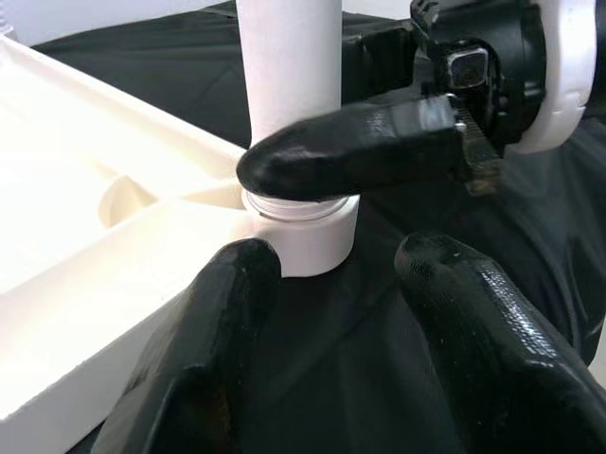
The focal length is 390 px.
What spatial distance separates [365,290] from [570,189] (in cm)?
14.9

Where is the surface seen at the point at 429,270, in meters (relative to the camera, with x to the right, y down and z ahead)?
(0.026, 0.009, 0.081)

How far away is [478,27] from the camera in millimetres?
114

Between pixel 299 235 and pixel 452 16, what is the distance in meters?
0.088

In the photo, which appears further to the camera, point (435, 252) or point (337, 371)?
point (337, 371)

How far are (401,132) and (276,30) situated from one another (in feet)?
0.148

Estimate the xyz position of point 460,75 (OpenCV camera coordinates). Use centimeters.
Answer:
(4.7, -4.7, 11.8)

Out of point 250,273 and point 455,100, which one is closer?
point 250,273

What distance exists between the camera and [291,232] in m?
0.145

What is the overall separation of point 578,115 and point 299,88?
0.282ft

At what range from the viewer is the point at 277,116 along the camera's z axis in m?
0.123

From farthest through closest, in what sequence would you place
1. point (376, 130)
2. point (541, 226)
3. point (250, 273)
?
point (541, 226)
point (376, 130)
point (250, 273)

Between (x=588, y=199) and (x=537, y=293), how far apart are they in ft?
0.278

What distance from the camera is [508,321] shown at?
6.0 cm

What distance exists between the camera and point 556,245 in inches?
7.72

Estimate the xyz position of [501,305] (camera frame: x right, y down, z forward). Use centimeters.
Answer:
(3.2, 1.3, 6.3)

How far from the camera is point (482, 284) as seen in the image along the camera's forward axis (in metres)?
0.067

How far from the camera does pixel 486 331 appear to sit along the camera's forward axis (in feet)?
0.202

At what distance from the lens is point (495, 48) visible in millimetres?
112

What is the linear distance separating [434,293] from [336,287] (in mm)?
98

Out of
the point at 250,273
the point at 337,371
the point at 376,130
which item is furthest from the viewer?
the point at 337,371

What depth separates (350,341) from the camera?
15.2cm

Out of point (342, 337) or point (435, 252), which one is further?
point (342, 337)
